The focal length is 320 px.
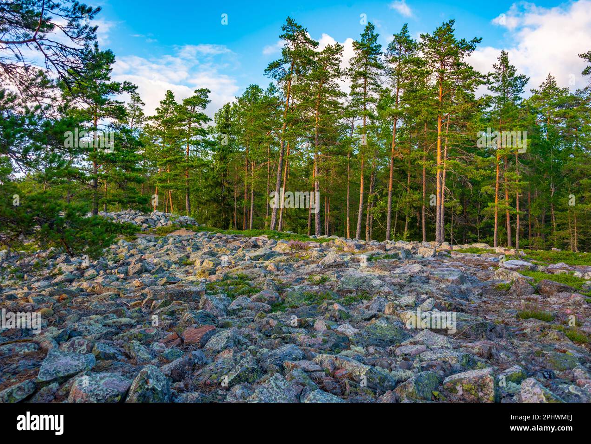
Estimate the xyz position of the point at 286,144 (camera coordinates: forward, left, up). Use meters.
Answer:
(30.01, 0.85, 7.19)

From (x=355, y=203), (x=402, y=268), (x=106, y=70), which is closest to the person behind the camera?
(x=106, y=70)

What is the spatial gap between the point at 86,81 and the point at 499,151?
28.8 metres

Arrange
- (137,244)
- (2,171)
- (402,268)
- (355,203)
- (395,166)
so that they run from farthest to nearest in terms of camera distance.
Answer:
(355,203)
(395,166)
(137,244)
(402,268)
(2,171)

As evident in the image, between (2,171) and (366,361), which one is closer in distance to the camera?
(366,361)

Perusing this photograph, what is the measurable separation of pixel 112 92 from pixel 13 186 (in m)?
7.73

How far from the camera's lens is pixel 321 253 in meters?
12.7

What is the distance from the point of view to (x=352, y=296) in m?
7.63

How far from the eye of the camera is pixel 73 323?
5523 mm

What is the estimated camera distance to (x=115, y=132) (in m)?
9.72

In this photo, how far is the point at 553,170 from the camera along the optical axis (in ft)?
120

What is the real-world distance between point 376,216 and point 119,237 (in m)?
22.7

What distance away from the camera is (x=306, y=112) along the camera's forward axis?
2581cm

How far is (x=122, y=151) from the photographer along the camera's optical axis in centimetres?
1386

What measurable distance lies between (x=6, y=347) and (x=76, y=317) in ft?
4.52

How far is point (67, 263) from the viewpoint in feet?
40.7

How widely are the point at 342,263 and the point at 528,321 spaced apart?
5.72 m

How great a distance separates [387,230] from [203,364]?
85.1ft

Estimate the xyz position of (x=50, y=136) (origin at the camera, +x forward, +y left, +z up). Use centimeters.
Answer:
(512, 390, 135)

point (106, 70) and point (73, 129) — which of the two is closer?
point (73, 129)

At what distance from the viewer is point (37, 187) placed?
5.65 m

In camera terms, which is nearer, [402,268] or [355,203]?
[402,268]

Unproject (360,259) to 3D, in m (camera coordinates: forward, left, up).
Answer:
(11.67, -2.34, -1.34)
